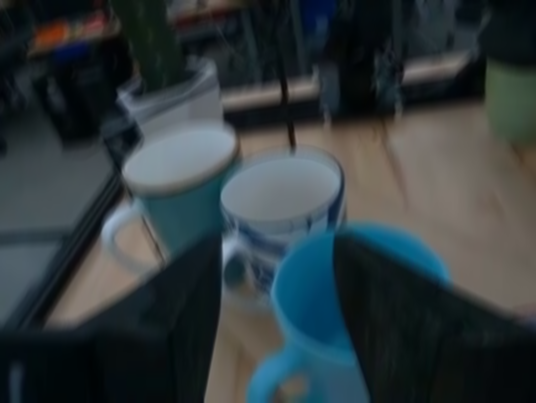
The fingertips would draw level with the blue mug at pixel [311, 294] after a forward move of 4.2 inches.
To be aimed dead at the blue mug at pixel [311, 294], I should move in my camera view down.
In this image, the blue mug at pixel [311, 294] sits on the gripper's right.
